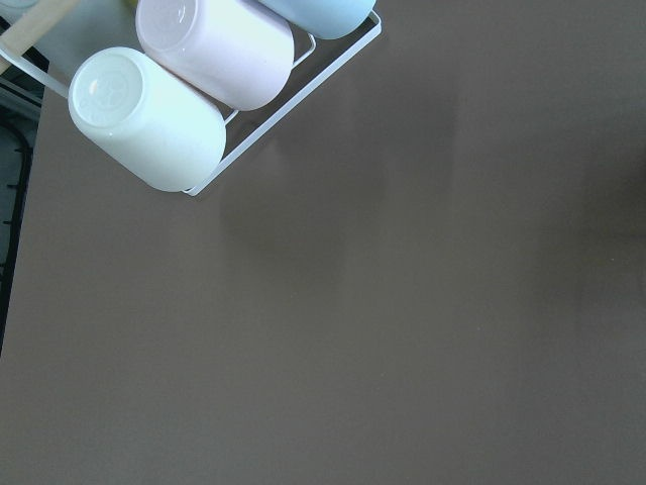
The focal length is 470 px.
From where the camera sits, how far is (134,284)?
1.389ft

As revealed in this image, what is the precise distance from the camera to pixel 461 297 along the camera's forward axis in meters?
0.382

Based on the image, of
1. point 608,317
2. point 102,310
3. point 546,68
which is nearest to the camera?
point 608,317

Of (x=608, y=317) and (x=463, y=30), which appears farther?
(x=463, y=30)

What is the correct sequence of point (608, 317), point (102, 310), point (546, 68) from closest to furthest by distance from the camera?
1. point (608, 317)
2. point (546, 68)
3. point (102, 310)

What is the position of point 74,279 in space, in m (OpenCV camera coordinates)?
(-0.230, 0.031, 0.432)

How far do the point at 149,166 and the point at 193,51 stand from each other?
75mm

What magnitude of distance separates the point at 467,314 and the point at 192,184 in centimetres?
23.7

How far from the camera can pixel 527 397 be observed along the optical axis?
0.367 m

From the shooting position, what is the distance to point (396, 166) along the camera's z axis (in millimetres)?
401

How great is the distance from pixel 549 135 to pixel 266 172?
0.785 ft

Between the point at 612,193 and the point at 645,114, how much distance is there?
70 mm

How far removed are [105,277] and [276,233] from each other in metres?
0.163

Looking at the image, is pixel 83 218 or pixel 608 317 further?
pixel 83 218

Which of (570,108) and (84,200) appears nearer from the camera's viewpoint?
(570,108)

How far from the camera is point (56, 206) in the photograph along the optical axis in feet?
1.453

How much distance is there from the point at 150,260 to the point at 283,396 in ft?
0.555

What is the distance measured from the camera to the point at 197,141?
0.306 metres

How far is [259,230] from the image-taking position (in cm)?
41.2

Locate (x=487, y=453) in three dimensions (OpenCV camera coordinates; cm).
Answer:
(12.8, 16.3, 36.7)

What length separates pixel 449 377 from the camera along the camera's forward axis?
0.377 metres

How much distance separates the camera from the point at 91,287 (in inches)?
16.89

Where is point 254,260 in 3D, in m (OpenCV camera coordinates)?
(-0.060, 0.013, 0.410)
